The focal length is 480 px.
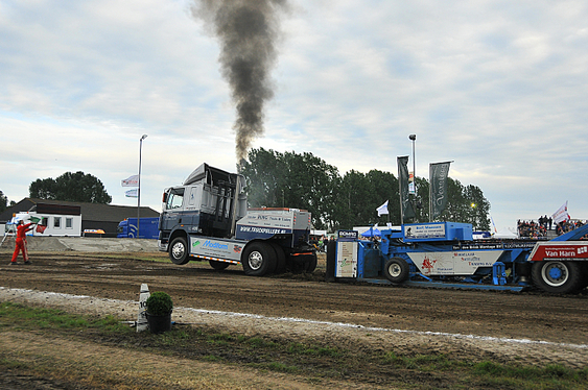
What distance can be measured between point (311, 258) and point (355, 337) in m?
11.5

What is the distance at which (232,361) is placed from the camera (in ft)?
18.6

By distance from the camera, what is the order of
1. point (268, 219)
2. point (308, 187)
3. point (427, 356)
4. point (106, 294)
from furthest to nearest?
point (308, 187)
point (268, 219)
point (106, 294)
point (427, 356)

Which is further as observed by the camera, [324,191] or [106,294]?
[324,191]

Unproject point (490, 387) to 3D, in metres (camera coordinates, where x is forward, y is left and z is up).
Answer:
(4.73, -1.97, -1.94)

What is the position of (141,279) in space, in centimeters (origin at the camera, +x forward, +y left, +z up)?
(1421, 455, -254)

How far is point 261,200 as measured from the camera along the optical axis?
2212 centimetres

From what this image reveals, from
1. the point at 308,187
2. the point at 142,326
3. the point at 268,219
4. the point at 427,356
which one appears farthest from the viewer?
the point at 308,187

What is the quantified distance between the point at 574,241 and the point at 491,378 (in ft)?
29.3

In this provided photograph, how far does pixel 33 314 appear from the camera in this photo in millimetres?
8304

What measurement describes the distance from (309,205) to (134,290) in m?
54.4

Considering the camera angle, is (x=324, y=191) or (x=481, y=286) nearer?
(x=481, y=286)

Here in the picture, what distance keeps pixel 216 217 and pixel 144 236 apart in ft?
136

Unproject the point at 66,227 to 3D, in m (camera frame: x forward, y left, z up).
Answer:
(55.77, 26.55, -3.86)

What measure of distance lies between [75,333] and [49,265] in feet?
45.1

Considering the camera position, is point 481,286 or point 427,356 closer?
point 427,356

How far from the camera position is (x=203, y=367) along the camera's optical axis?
5361 mm

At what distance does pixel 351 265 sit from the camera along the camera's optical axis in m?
15.7

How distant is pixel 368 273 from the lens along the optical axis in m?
15.9

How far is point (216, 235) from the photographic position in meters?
18.8

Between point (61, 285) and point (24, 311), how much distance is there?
12.3ft

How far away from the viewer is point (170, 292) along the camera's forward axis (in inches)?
446

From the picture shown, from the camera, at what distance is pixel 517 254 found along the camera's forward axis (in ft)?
43.6
